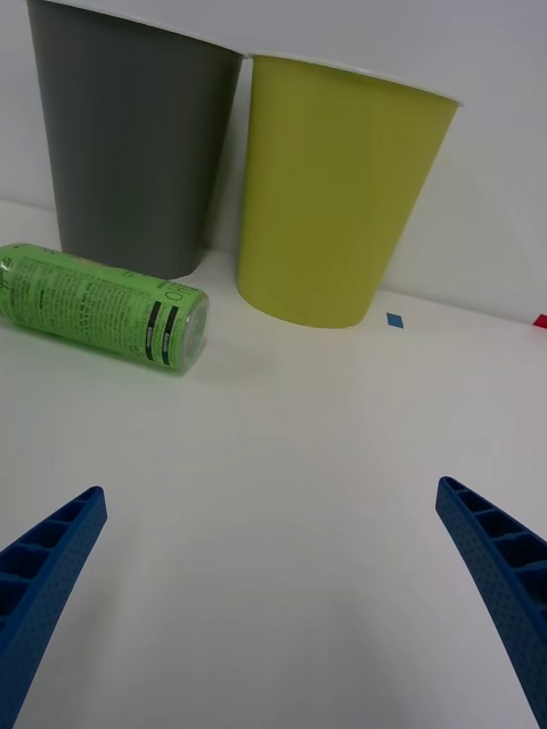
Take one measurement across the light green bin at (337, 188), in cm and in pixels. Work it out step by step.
Real size ~ 22.6 cm
Edges: (295, 322), (357, 75)
Size in the image = sqrt((357 - 295)**2 + (322 - 75)**2) = 255 px
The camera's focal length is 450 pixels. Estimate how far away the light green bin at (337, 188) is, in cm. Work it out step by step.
Depth = focal length * real size / size in the image = 450 * 22.6 / 255 = 39.9 cm
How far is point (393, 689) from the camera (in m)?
0.19
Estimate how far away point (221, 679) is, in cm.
17.7
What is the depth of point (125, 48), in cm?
35.5
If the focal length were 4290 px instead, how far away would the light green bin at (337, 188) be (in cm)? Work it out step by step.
Depth = focal length * real size / size in the image = 4290 * 22.6 / 255 = 380.2 cm
